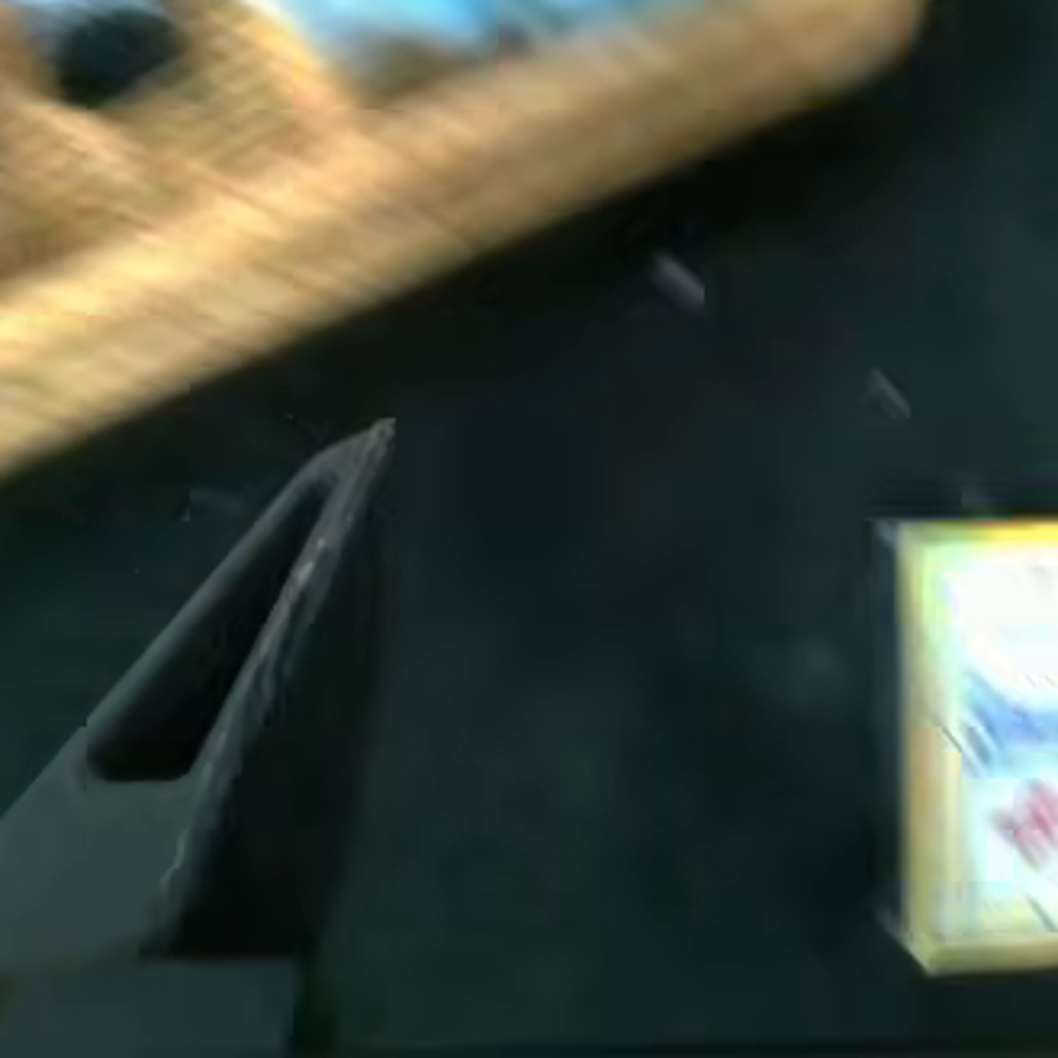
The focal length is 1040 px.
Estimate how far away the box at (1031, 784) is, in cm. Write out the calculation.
True size ≈ 10.4 cm
Edge pixels: (1025, 515), (1036, 968)
Size in pixels = √((1036 - 1025)² + (968 - 515)²) = 453 px
Distance = focal length × true size / size in pixels = 1040 × 10.4 / 453 = 23.9 cm
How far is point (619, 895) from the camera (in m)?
0.24
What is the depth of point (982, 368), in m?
0.26
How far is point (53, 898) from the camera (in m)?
0.07
